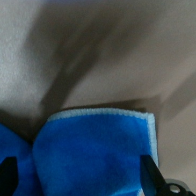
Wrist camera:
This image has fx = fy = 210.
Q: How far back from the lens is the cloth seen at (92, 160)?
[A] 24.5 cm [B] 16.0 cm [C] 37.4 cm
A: B
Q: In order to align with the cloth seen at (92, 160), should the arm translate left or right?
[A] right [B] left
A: A
